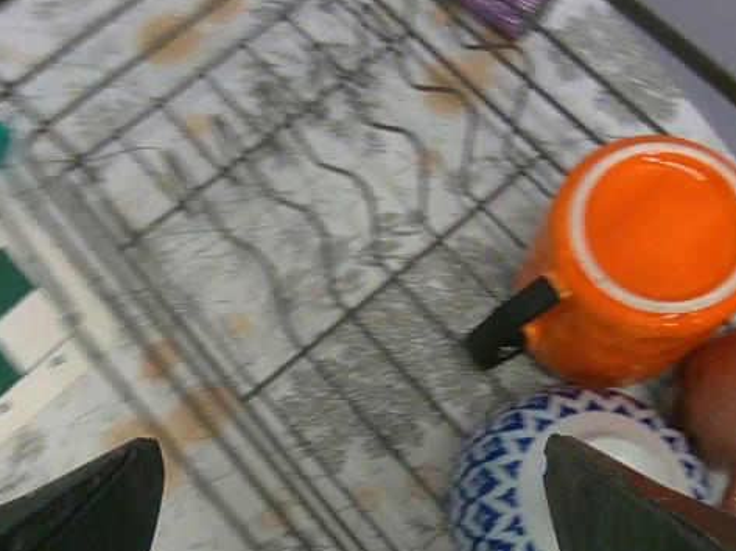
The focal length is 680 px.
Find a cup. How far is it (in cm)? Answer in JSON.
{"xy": [643, 268], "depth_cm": 25.1}
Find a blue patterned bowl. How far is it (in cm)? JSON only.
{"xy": [497, 509], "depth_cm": 27.4}
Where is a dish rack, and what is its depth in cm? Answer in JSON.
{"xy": [308, 176], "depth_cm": 39.0}
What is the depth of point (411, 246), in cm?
37.5
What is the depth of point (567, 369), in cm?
31.4
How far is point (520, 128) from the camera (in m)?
0.390
